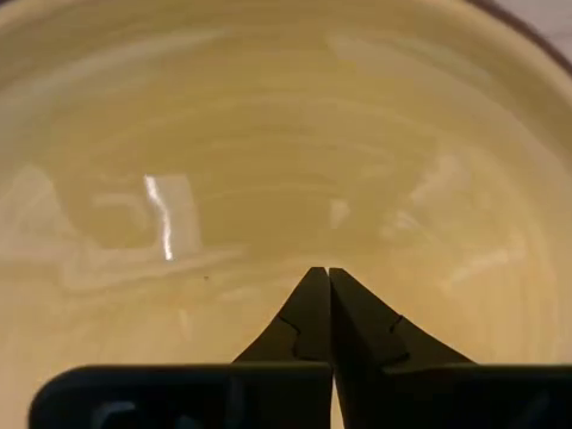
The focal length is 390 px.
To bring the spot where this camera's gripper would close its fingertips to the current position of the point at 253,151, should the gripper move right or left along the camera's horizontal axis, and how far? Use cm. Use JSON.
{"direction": "left", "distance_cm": 2.5}

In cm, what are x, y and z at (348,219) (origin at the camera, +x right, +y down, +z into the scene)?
(2.4, 0.2, 14.8)

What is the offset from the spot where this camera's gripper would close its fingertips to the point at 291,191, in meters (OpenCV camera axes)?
(-0.011, -0.027, 0.032)

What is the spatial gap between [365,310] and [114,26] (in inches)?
4.17

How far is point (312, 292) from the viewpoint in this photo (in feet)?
0.283

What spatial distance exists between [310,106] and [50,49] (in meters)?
0.080

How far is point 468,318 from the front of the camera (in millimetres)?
163

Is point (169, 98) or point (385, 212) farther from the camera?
point (385, 212)

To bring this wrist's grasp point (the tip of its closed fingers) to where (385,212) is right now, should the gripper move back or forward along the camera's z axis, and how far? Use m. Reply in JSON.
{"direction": "forward", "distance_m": 0.040}

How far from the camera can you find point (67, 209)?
0.440 ft

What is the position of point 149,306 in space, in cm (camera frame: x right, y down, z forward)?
(-5.2, 3.5, 14.8)

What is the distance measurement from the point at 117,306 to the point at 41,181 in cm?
5.2

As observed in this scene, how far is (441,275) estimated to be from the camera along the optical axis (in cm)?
15.8

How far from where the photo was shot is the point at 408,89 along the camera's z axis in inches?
5.27

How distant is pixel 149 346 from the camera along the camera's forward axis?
15.3 cm

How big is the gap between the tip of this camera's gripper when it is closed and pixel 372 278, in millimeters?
51

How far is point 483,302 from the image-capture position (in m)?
0.162

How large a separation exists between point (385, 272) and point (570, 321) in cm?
9.3

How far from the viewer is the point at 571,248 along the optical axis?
16.0 centimetres

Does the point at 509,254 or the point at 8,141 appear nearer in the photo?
the point at 8,141

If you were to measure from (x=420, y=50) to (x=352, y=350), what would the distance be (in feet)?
0.336

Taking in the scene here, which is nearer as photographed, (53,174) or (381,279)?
(53,174)

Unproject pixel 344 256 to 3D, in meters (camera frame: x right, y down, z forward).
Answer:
(0.023, 0.017, 0.152)

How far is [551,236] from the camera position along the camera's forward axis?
0.517 feet

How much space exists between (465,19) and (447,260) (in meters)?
0.089
